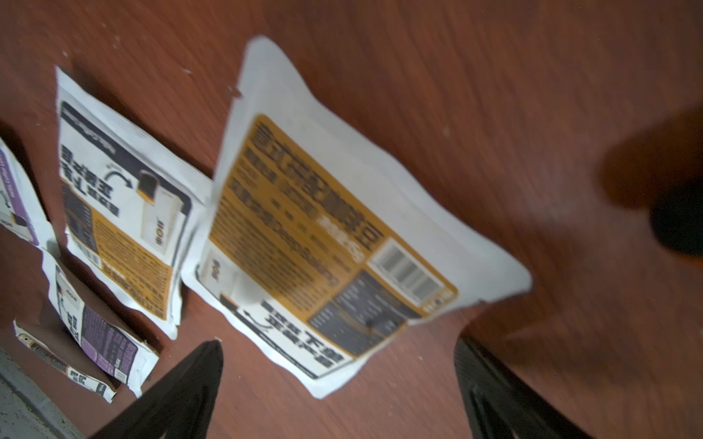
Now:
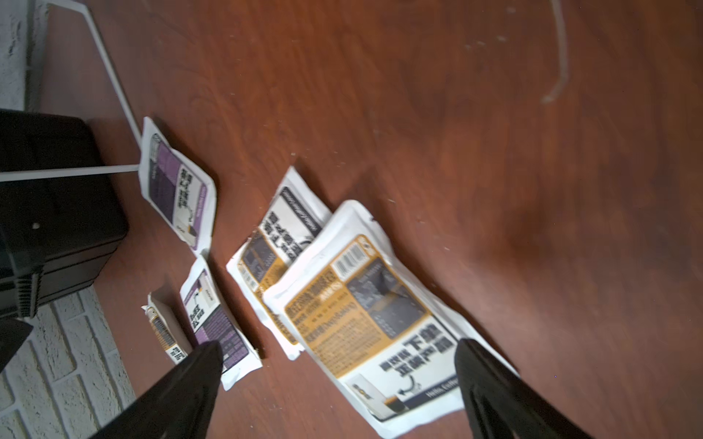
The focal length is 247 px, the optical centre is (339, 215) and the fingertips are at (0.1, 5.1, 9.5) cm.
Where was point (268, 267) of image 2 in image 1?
[92, 228]
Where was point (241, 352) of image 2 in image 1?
[129, 350]
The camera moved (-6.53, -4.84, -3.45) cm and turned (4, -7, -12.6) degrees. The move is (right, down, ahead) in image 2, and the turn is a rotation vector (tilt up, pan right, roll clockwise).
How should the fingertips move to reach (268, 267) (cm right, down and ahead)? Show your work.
Same point in image 1: (92, 228)
Lens distortion: small
With the camera's turn undone = (92, 228) rotated by (-4, 7, 12.6) degrees = (147, 197)
Parallax in x = 147 - 268 = -121 px
Pixels from centre = 147 - 339 = -192 px
Depth = (focal length * move right - pixels from centre * move ahead) / parallax = (247 * (-6.53) - (-192) * (-3.45)) / (-121) = (-1612.91 - 662.4) / (-121) = -2275.31 / (-121) = 18.8 cm
Right of the camera ~ -5.4 cm
Down from the camera ~ 3.7 cm
From the fingertips = (right, down, depth) - fingertips = (-5.4, 3.7, 18.8) - (0.1, 5.1, 9.5) = (-5.5, -1.4, 9.3) cm
Is that point where the fingertips would close? no
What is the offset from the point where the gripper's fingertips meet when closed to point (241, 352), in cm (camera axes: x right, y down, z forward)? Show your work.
Same point in image 1: (129, 350)
Lens distortion: small
With the camera's turn undone = (129, 350) rotated by (-4, 7, 12.6) degrees = (147, 315)
Parallax in x = 147 - 241 = -94 px
Pixels from centre = 147 - 339 = -192 px
Depth = (focal length * move right - pixels from centre * move ahead) / parallax = (247 * (-6.53) - (-192) * (-3.45)) / (-94) = (-1612.91 - 662.4) / (-94) = -2275.31 / (-94) = 24.2 cm
Right of the camera ~ -9.6 cm
Down from the camera ~ 12.6 cm
From the fingertips = (right, down, depth) - fingertips = (-9.6, 12.6, 24.2) - (0.1, 5.1, 9.5) = (-9.7, 7.5, 14.7) cm
Is that point where the fingertips would close? no
